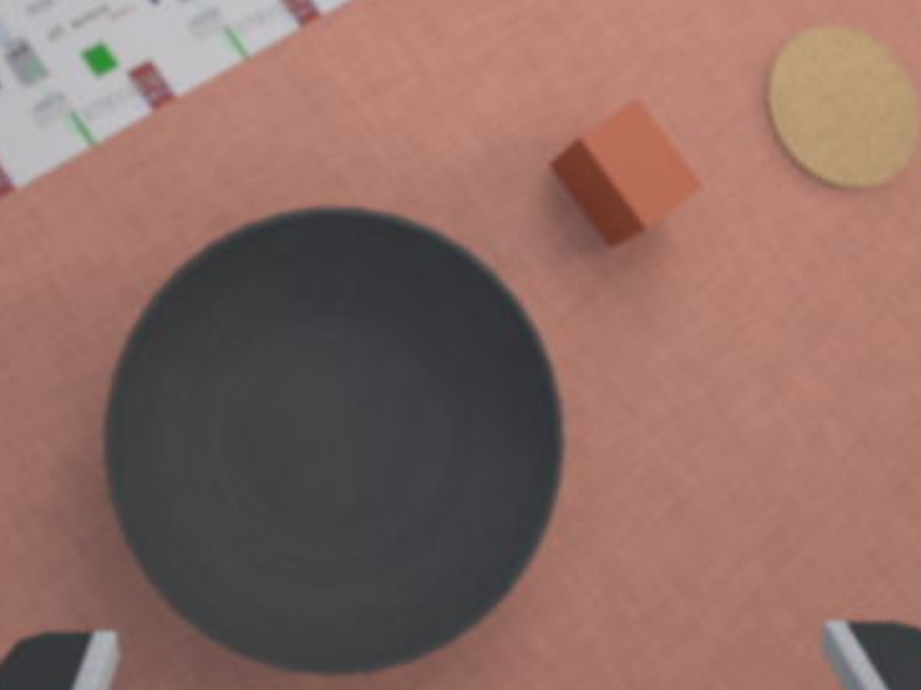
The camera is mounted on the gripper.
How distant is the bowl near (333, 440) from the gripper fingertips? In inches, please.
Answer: Approximately 12 in.
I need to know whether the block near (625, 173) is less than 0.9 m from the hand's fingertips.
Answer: yep
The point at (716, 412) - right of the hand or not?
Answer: yep
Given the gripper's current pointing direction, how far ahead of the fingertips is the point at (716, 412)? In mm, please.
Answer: 318 mm ahead.
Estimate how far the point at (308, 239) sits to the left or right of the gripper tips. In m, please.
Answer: About 0.04 m to the left, I think.
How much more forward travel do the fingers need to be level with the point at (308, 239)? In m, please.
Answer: Approximately 0.30 m.
